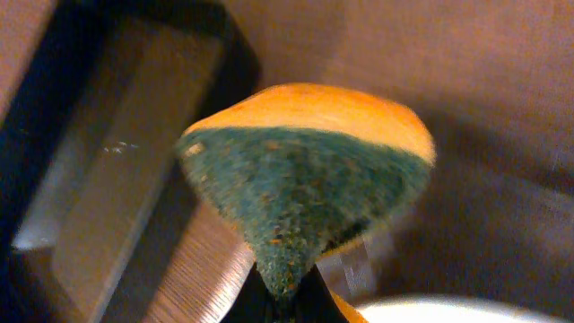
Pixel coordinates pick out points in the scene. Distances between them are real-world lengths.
Point (76, 48) and point (297, 29) are 194 mm apart.
The actual distance between point (190, 272) and point (258, 21) is close to 164 mm.
Point (387, 272) lies at roughly 129 mm from the camera.
The distance from point (279, 218) to point (560, 223) is 109 mm.
Point (560, 223) is at a depth of 107 mm.
Of point (190, 272) and point (279, 218), the more distant from the viewpoint is point (190, 272).
